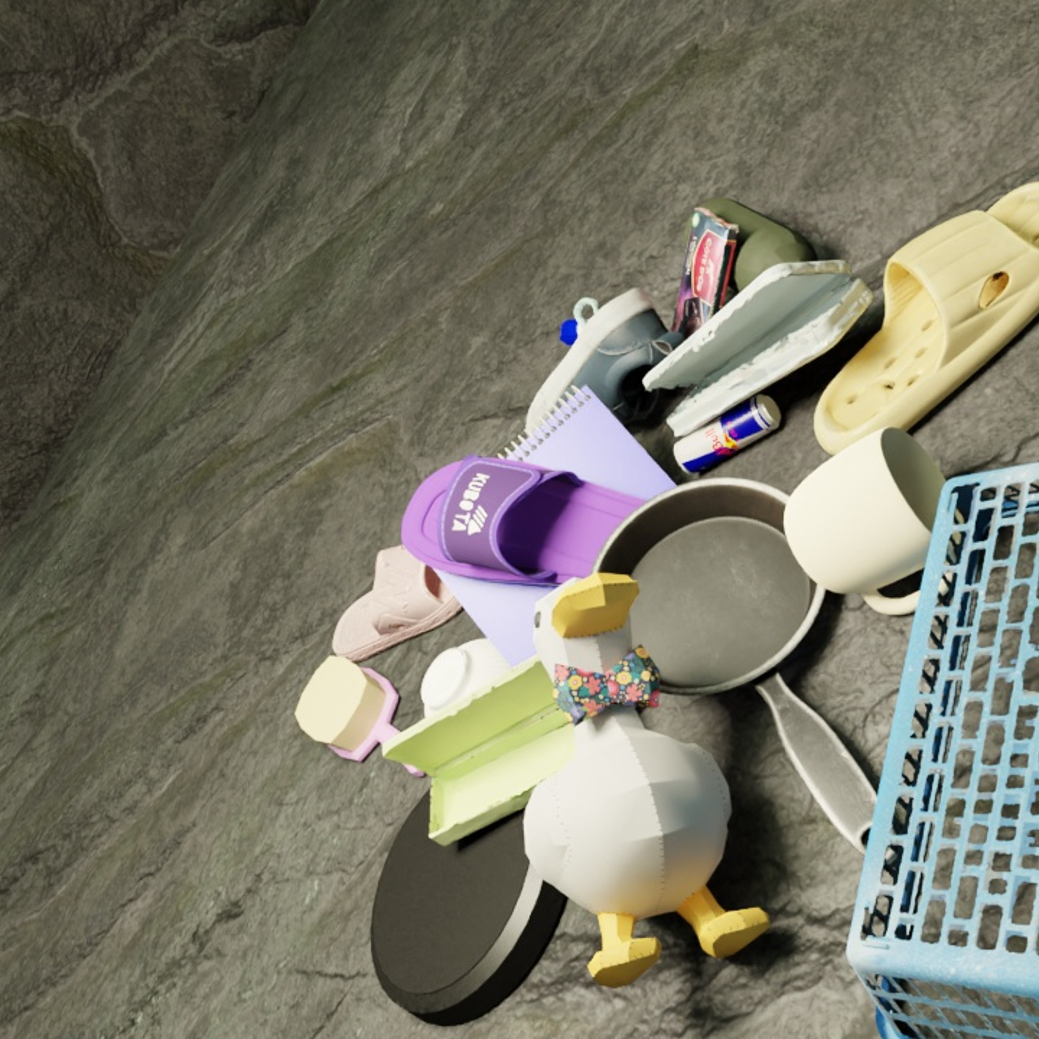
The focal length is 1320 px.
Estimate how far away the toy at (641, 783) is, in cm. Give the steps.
Edges: (597, 573), (712, 956)
Physical size parallel to the image plane ~ 27.4 cm
Size in the image = sqrt((712 - 597)**2 + (956 - 573)**2) = 400 px
Distance from the camera = focal length * physical size / size in the image = 1320 * 27.4 / 400 = 90.4 cm
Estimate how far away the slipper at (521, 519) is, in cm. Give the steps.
Edges: (406, 505), (607, 537)
Physical size parallel to the image plane ~ 16.9 cm
Size in the image = sqrt((607 - 406)**2 + (537 - 505)**2) = 204 px
Distance from the camera = focal length * physical size / size in the image = 1320 * 16.9 / 204 = 109.4 cm
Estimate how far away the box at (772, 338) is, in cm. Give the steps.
Edges: (649, 390), (849, 271)
Physical size parallel to the image plane ~ 19.4 cm
Size in the image = sqrt((849 - 649)**2 + (390 - 271)**2) = 233 px
Distance from the camera = focal length * physical size / size in the image = 1320 * 19.4 / 233 = 109.9 cm
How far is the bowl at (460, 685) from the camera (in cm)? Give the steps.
Edges: (424, 720), (511, 666)
Physical size parallel to the image plane ~ 9.2 cm
Size in the image = sqrt((511 - 424)**2 + (720 - 666)**2) = 102 px
Distance from the camera = focal length * physical size / size in the image = 1320 * 9.2 / 102 = 119.1 cm
